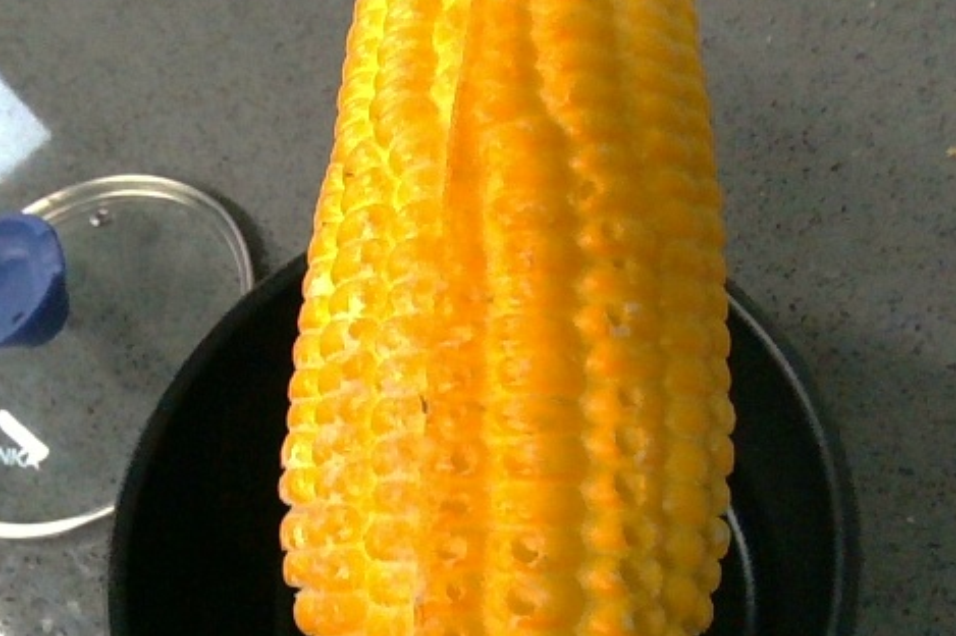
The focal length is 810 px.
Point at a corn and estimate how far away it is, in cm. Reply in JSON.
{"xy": [506, 455], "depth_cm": 7.1}
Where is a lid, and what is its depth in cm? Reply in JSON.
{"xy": [58, 374], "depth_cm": 33.6}
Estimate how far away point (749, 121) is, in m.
0.30
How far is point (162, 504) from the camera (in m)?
0.21
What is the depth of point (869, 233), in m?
0.27
